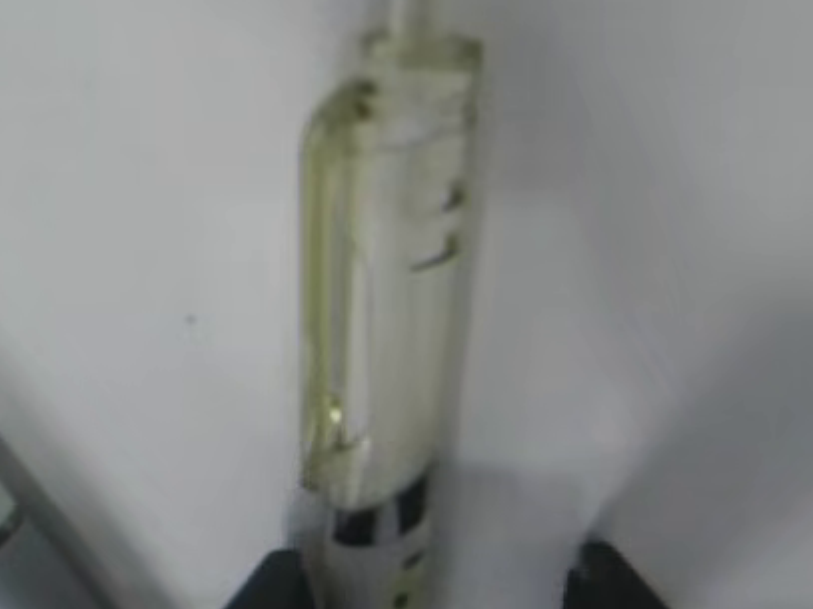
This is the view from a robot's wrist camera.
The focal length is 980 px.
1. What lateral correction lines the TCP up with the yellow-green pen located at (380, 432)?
Left 0.005 m
